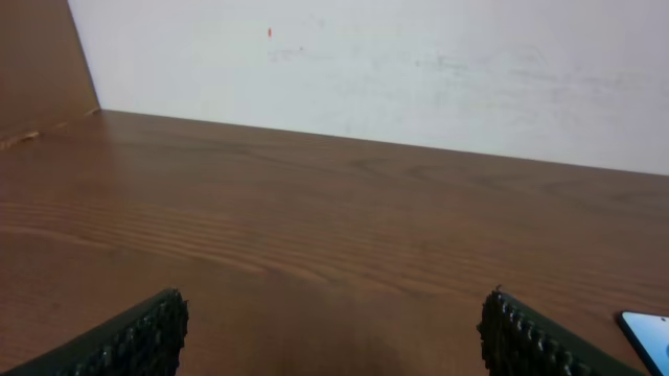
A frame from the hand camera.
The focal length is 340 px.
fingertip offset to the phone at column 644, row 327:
right 27 centimeters; down 17 centimeters; forward 14 centimeters
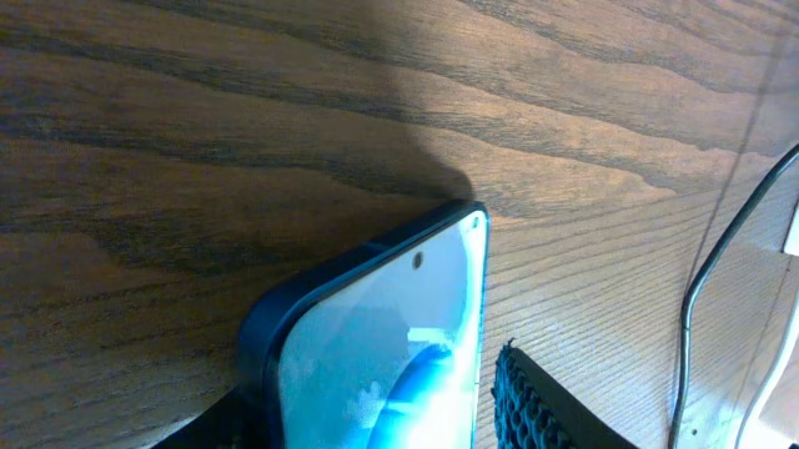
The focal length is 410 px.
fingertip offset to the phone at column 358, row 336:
left 1 centimeter; up 2 centimeters; back 1 centimeter
